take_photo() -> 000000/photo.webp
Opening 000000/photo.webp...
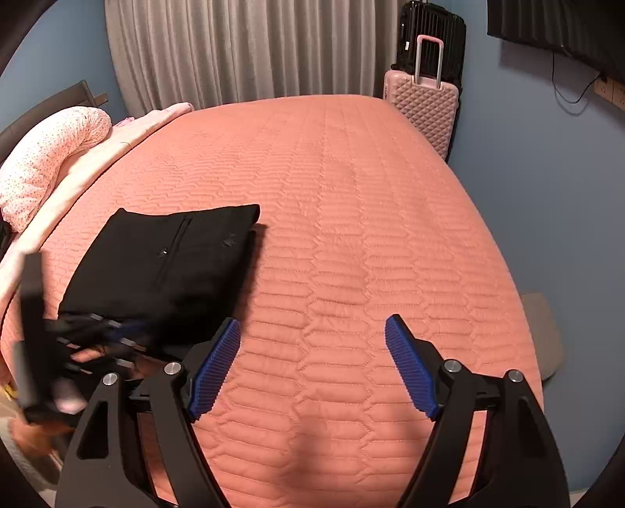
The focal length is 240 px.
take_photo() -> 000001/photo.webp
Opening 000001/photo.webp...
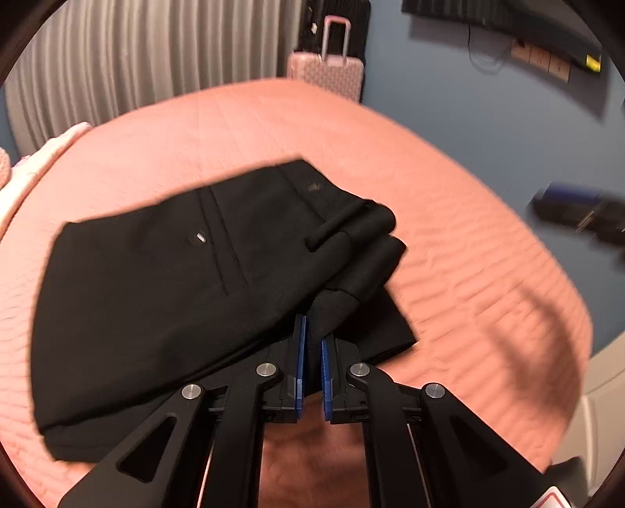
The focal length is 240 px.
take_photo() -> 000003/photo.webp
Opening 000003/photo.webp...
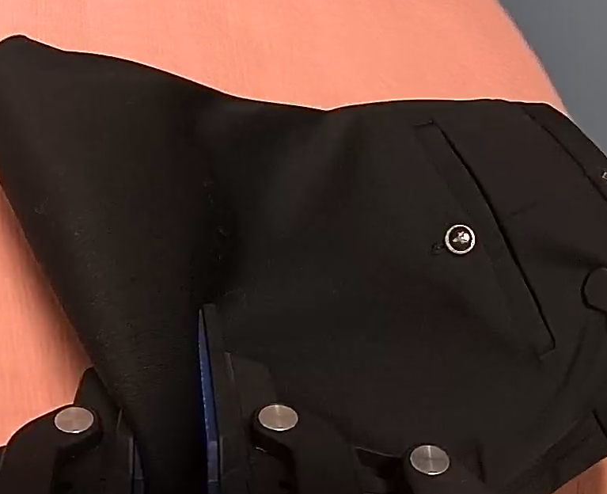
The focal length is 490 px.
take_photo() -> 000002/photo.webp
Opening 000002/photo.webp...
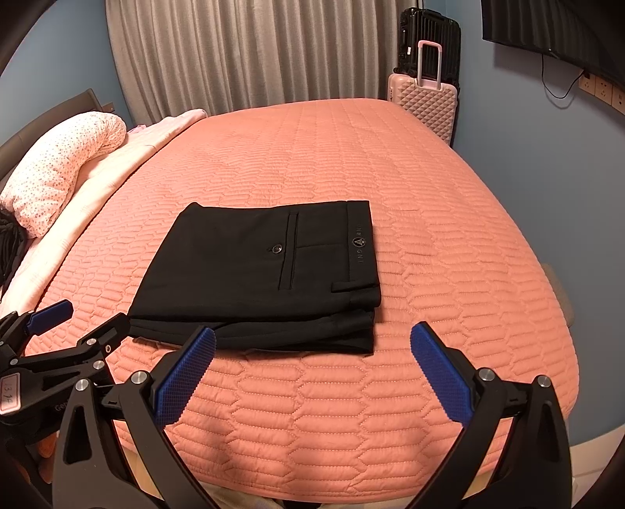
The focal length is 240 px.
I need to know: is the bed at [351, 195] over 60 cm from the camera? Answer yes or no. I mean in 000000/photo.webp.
No.
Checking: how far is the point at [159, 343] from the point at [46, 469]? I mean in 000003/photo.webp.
5.3 cm.
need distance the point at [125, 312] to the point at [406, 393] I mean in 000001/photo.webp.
20.6 cm.
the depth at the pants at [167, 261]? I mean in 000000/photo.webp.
26.0 cm.
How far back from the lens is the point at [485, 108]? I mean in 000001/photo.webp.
57.3 cm.
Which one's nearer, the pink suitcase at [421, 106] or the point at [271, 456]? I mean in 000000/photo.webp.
The point at [271, 456].
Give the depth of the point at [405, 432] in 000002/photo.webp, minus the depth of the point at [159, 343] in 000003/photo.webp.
5.1 cm.
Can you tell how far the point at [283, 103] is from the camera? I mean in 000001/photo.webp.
48.2 cm.
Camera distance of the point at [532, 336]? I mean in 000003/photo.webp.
17.9 cm.
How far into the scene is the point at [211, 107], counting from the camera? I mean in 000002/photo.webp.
134.6 cm.
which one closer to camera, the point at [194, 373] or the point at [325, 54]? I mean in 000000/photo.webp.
The point at [194, 373].
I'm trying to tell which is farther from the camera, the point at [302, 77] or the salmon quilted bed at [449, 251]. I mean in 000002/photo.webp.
The point at [302, 77].
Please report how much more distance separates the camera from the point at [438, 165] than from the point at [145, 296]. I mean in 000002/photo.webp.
22.2 cm.
